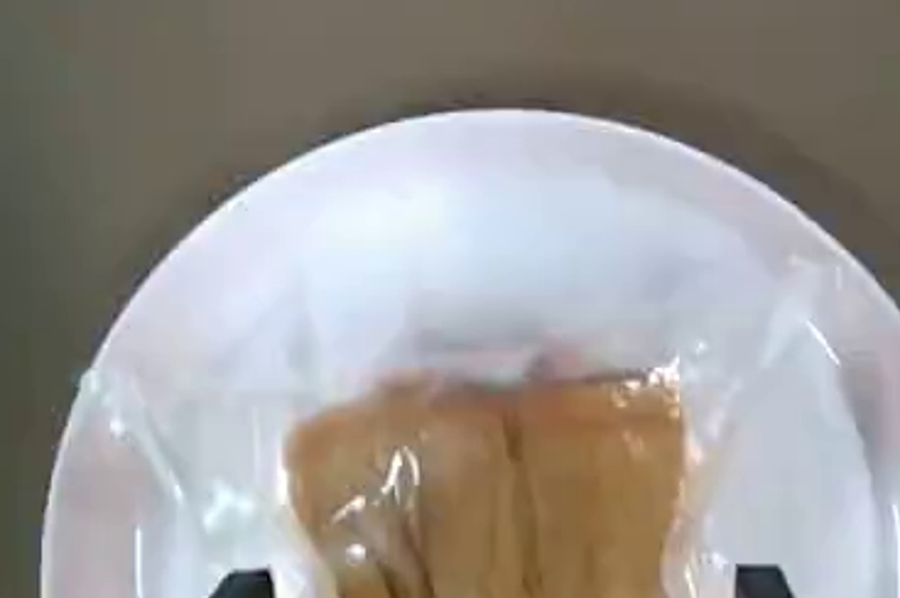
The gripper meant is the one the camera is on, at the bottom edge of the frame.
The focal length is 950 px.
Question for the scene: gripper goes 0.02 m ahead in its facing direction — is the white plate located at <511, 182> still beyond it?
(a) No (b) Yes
(b)
